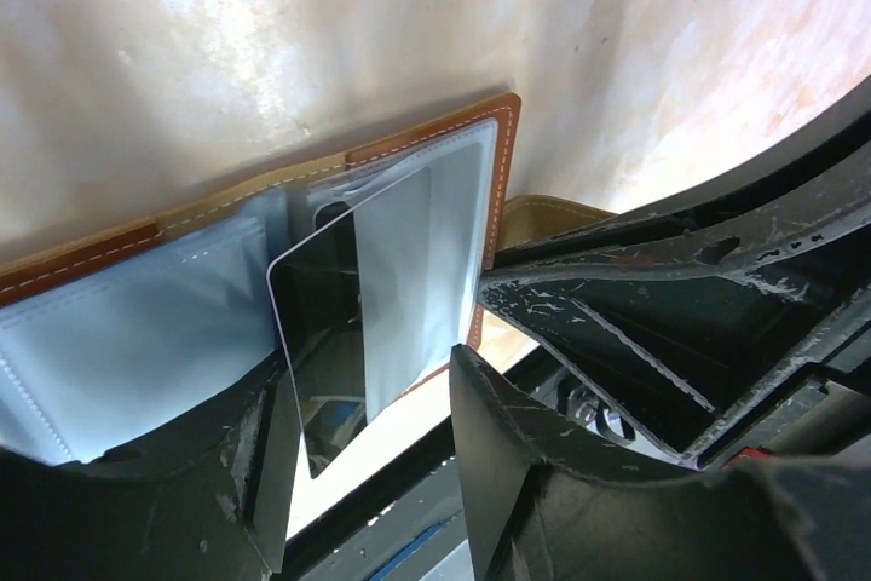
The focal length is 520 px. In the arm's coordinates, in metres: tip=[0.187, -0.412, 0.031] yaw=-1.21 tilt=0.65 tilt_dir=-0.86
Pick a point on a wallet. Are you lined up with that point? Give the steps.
Wallet: at (53, 354)
Spot straight below the gripper: (366, 350)
Error right in the image ~ -0.071 m
Error up in the image ~ 0.032 m
Image right, in the arm's axes = (cos(yaw), sin(yaw)) = (cos(-1.21), sin(-1.21)) = (0.353, -0.936)
Image up, in the arm's axes = (-sin(yaw), cos(yaw)) = (0.936, 0.353)
Move = error right * image right + error up * image up = -0.071 * (0.353, -0.936) + 0.032 * (0.936, 0.353) = (0.005, 0.078) m
Target = tip + move = (0.187, -0.412) + (0.005, 0.078) = (0.192, -0.334) m
Distance to move = sqrt(0.005**2 + 0.078**2) = 0.078 m
Lined up (within 0.02 m)? 0.078 >= 0.02, so no
